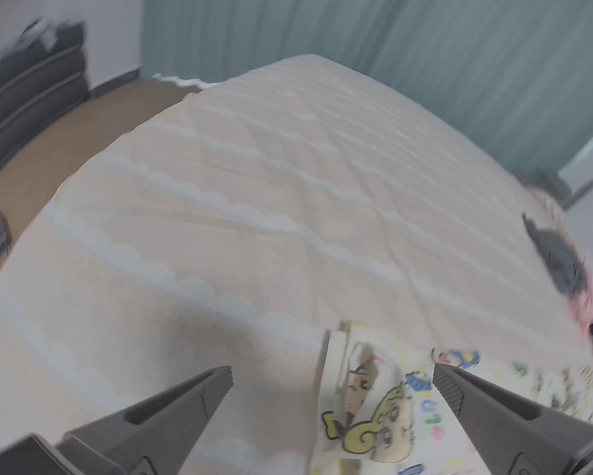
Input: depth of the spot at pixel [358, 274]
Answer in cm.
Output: 16.5 cm.
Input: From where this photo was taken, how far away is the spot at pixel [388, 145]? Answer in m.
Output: 0.359 m.
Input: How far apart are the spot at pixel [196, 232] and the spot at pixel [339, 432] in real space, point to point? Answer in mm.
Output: 156 mm.
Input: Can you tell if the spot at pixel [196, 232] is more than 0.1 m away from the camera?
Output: Yes.
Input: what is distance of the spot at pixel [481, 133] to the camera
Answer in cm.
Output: 108.8 cm.
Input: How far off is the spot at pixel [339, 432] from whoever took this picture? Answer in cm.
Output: 8.1 cm.
